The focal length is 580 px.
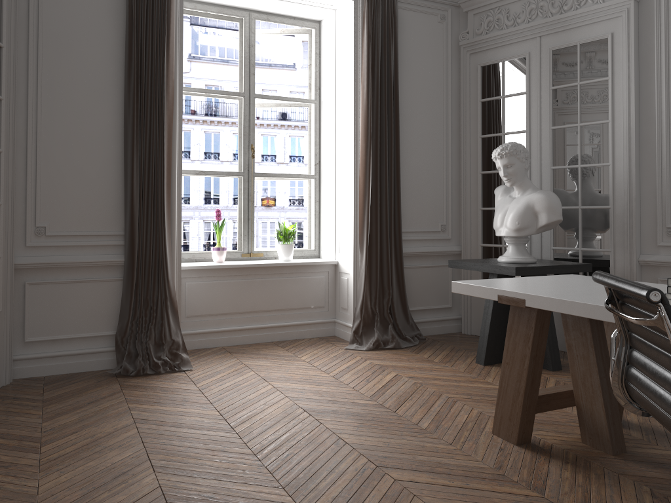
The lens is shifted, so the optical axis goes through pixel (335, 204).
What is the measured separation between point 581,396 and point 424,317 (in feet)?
8.50

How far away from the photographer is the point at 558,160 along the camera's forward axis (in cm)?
479

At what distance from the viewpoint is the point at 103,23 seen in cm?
420

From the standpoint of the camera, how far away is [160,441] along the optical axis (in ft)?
9.23

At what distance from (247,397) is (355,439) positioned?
914mm

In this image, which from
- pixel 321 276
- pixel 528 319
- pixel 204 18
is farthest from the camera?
pixel 204 18

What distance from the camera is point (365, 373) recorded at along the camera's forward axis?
4.04 metres

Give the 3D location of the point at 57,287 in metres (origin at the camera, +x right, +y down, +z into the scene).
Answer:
(-1.93, 0.58, 4.03)

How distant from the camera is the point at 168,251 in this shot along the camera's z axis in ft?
13.9

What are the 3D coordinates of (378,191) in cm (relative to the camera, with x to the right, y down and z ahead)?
(37, -11, 500)

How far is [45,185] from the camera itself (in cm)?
401

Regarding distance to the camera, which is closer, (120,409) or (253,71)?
(120,409)

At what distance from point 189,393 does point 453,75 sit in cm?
374

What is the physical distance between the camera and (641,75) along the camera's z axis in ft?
14.3

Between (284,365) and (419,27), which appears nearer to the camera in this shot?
(284,365)

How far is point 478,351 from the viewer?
4.33 m

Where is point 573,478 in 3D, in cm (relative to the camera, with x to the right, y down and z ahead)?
(99, 114, 242)

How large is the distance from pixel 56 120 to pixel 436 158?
127 inches

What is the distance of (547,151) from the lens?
4.86m

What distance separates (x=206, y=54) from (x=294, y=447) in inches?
255

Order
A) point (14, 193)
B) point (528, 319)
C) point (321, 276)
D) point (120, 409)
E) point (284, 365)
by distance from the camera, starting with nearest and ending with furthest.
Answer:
point (528, 319)
point (120, 409)
point (14, 193)
point (284, 365)
point (321, 276)

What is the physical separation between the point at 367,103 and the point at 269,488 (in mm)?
3414

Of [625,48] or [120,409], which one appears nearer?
[120,409]
